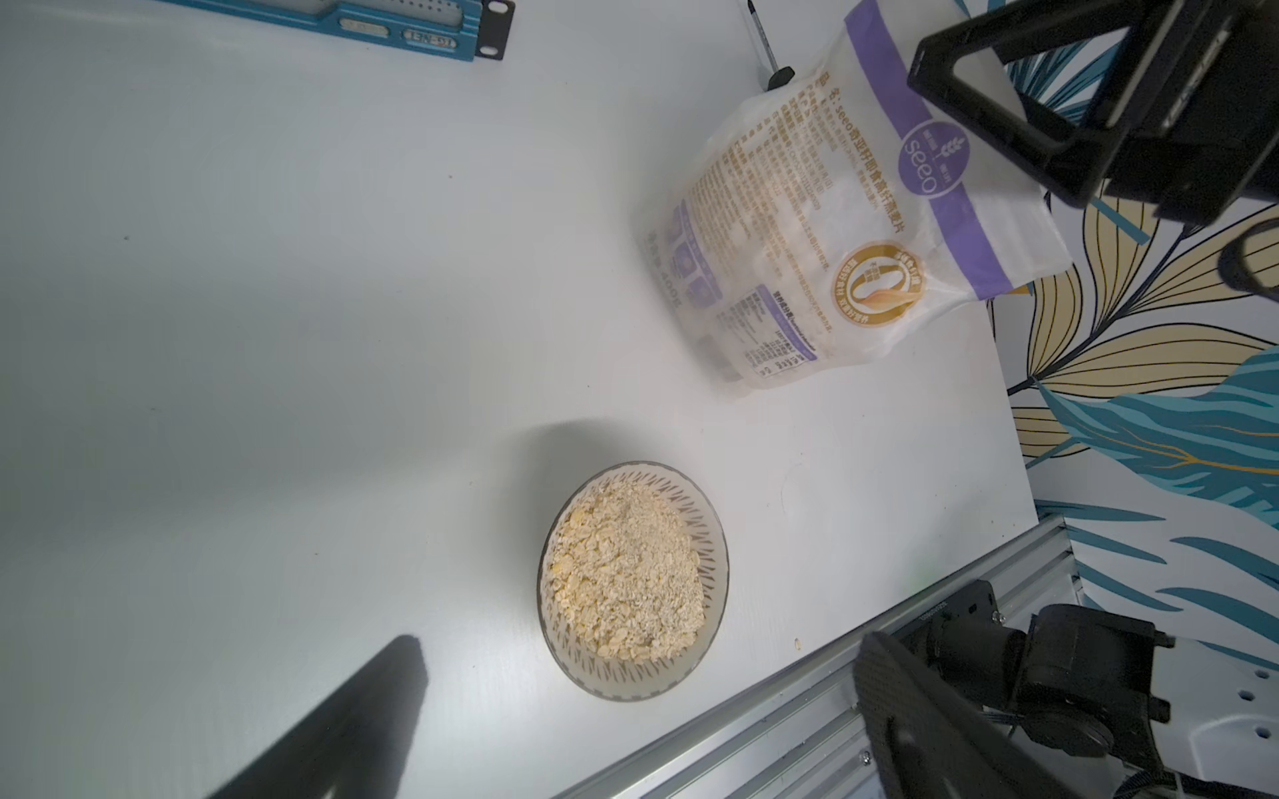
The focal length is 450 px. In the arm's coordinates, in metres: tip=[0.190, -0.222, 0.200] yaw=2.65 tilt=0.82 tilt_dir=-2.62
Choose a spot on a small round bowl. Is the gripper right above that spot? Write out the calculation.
Small round bowl: at (623, 680)
Spot straight below the gripper: (474, 554)
Error right in the image ≈ 0.070 m
Error up in the image ≈ -0.058 m
Image right, in the arm's axes = (cos(yaw), sin(yaw)) = (cos(2.65), sin(2.65)) = (-0.882, 0.472)
Image up, in the arm's axes = (-sin(yaw), cos(yaw)) = (-0.472, -0.882)
Move = error right * image right + error up * image up = 0.070 * (-0.882, 0.472) + (-0.058) * (-0.472, -0.882) = (-0.034, 0.084) m
Goal = tip + move = (0.190, -0.222) + (-0.034, 0.084) = (0.156, -0.138) m
Distance to move = sqrt((-0.034)^2 + 0.084^2) = 0.091 m
Lined up (within 0.02 m)? 0.091 >= 0.02, so no
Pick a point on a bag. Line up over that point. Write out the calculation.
Bag: at (846, 218)
Spot straight below the gripper: (474, 554)
Error right in the image ≈ 0.145 m
Error up in the image ≈ 0.160 m
Image right, in the arm's axes = (cos(yaw), sin(yaw)) = (cos(2.65), sin(2.65)) = (-0.882, 0.472)
Image up, in the arm's axes = (-sin(yaw), cos(yaw)) = (-0.472, -0.882)
Move = error right * image right + error up * image up = 0.145 * (-0.882, 0.472) + 0.160 * (-0.472, -0.882) = (-0.203, -0.073) m
Goal = tip + move = (0.190, -0.222) + (-0.203, -0.073) = (-0.013, -0.295) m
Distance to move = sqrt((-0.203)^2 + (-0.073)^2) = 0.216 m
Lined up before moving (within 0.02 m)? 0.216 >= 0.02, so no
